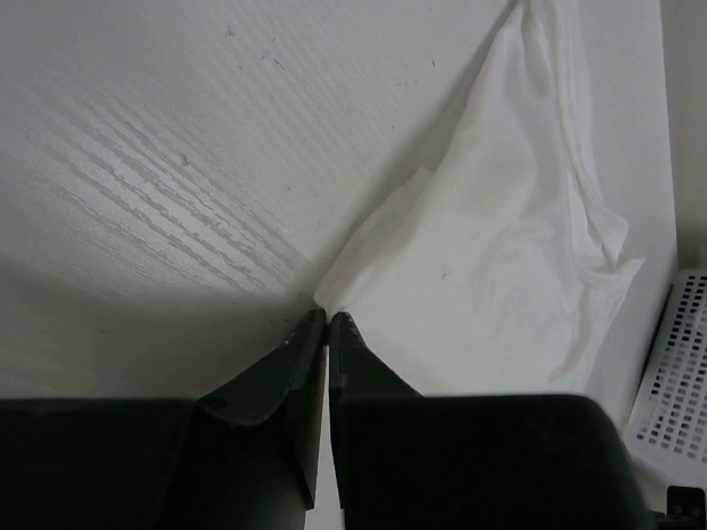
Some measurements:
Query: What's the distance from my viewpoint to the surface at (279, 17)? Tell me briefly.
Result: Estimated at 12.2 cm.
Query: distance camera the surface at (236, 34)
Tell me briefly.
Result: I'd estimate 11.4 cm.
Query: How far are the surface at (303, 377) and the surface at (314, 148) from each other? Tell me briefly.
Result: Estimated: 7.7 cm.
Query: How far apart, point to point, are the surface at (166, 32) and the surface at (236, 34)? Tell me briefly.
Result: Close to 1.9 cm.
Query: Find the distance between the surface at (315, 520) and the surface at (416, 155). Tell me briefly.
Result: That's roughly 13.2 cm.
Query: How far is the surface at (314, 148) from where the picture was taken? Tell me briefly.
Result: 13.9 cm, roughly.
